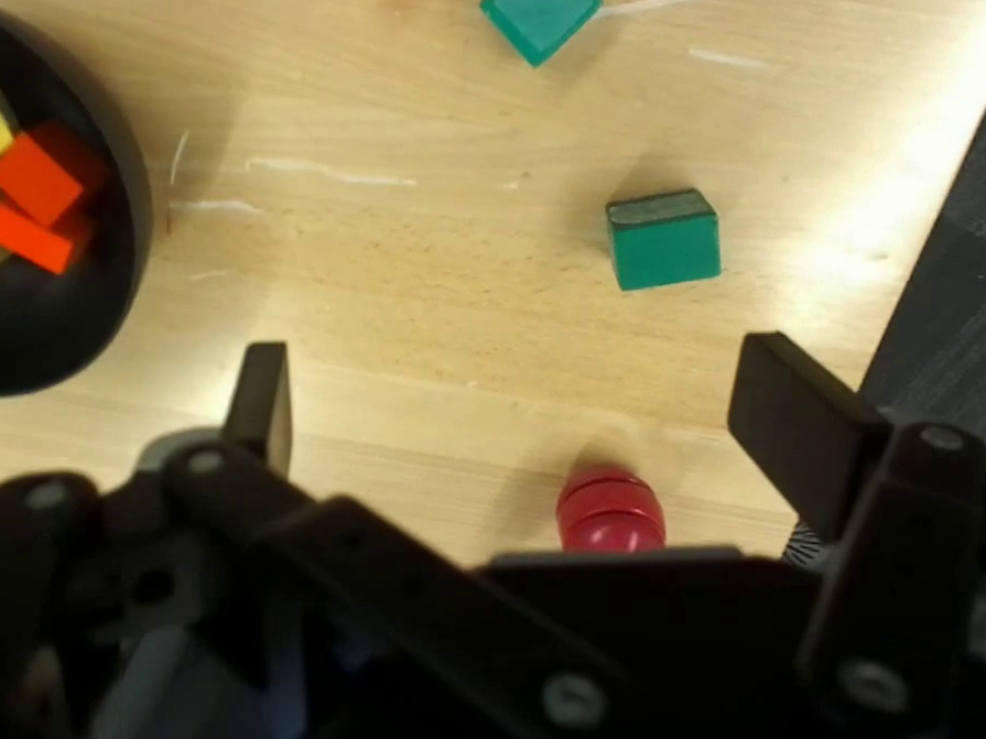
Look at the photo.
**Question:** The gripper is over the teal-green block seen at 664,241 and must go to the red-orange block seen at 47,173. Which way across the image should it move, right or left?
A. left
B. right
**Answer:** A

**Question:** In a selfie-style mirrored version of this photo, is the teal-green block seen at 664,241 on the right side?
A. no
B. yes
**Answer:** A

